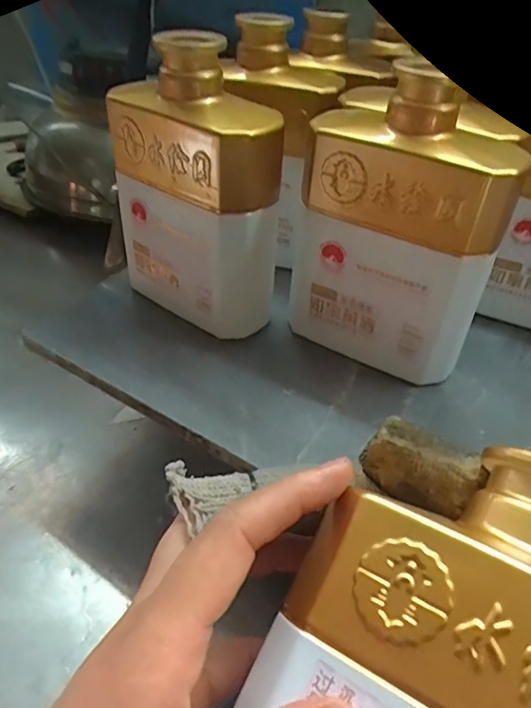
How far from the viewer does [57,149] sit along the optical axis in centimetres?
59.3

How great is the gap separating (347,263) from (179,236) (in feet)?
0.344

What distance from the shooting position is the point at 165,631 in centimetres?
14.1

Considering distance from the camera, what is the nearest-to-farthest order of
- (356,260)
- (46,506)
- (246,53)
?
(356,260) < (246,53) < (46,506)

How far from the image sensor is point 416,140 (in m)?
0.264

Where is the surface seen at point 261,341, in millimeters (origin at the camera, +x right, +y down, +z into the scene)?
(-3, -8, 361)

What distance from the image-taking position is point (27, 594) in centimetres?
34.7

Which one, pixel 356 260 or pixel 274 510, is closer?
pixel 274 510

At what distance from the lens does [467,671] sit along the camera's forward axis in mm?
140

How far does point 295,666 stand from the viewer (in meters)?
0.151

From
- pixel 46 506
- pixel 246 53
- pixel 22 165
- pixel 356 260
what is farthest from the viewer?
pixel 22 165

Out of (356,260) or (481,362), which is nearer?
(356,260)

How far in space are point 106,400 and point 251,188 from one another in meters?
0.259

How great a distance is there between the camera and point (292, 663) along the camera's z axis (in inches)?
6.00

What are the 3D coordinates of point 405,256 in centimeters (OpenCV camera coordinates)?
(7.5, -5.2, 28.6)

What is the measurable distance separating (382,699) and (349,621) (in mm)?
20

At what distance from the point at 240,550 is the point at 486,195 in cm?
19.8

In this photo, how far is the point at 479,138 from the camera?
26.3cm

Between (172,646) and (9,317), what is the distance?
482 millimetres

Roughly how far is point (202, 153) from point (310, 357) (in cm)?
14.2

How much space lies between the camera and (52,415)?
17.85 inches

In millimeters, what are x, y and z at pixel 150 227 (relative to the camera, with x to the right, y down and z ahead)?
(-74, -81, 341)

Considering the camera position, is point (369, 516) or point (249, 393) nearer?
point (369, 516)
